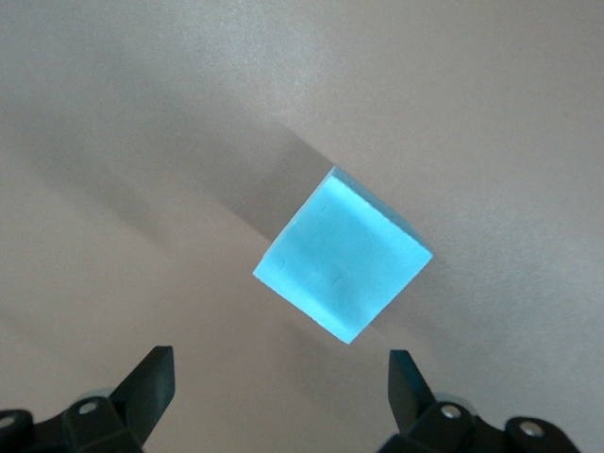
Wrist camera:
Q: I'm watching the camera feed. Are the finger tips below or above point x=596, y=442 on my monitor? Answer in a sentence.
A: In the image, the finger tips are above point x=596, y=442.
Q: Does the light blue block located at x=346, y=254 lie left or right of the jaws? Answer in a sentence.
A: For alignment with the light blue block located at x=346, y=254, the direction of travel is right.
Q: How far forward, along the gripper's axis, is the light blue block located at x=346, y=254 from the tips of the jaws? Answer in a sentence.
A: The forward offset of the light blue block located at x=346, y=254 from the gripper's fingertips along the approach axis is 8 mm.
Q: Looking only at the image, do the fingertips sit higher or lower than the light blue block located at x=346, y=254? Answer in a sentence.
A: The fingertips are lower in the image.
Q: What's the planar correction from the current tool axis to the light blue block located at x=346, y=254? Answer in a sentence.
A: In the gripper's frame, pointing the fingers straight at the light blue block located at x=346, y=254 calls for a shift of 29 mm to the right and 51 mm up.
